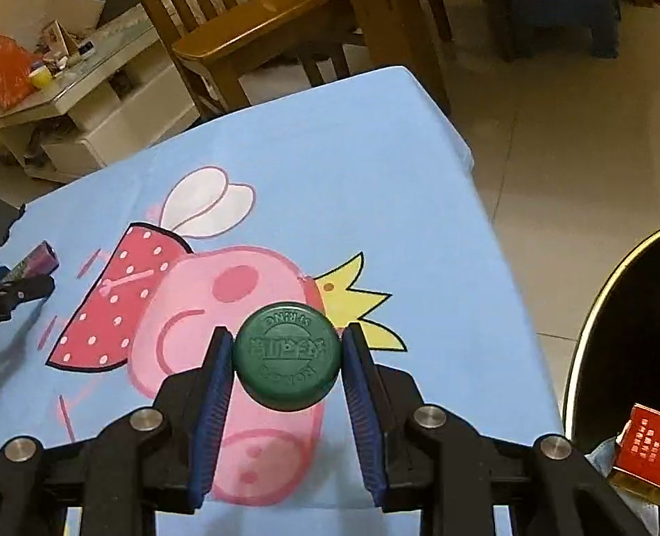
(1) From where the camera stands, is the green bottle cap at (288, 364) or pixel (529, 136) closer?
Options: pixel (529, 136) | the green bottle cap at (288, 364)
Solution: the green bottle cap at (288, 364)
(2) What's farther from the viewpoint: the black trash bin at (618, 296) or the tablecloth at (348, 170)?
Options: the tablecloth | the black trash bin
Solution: the tablecloth
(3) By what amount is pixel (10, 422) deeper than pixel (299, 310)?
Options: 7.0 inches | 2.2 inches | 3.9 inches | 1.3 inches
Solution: 3.9 inches
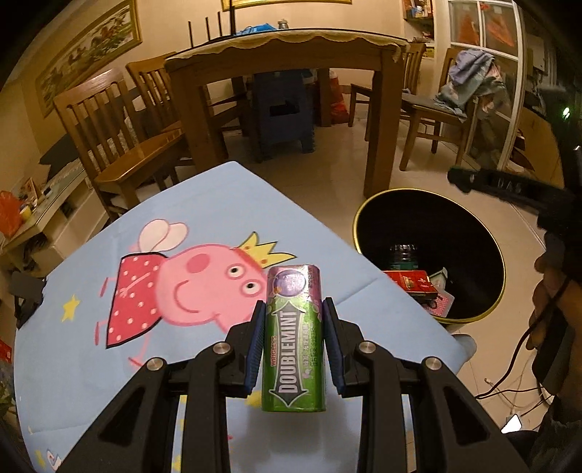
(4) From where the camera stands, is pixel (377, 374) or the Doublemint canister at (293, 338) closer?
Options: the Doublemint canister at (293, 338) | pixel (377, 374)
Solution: pixel (377, 374)
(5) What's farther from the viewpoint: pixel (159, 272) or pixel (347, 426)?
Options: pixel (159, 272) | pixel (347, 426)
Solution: pixel (159, 272)
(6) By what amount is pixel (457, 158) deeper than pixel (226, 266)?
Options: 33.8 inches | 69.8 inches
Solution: 33.8 inches
